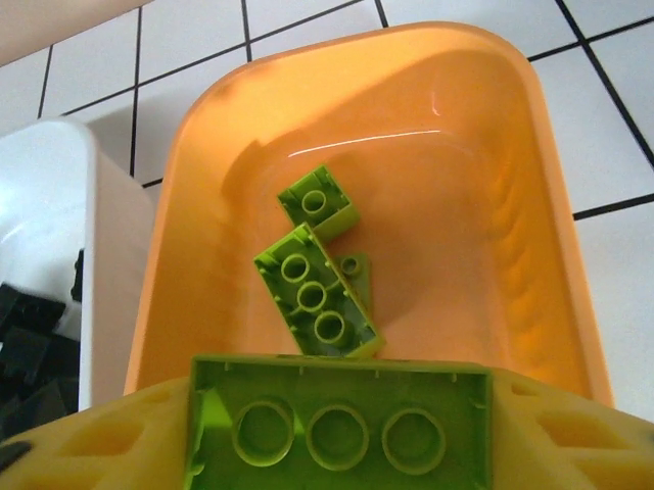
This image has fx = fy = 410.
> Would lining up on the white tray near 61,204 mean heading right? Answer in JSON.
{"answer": false}
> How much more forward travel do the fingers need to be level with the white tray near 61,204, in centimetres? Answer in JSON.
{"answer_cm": 19.9}
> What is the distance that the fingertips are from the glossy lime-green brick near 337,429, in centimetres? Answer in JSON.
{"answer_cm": 1.4}
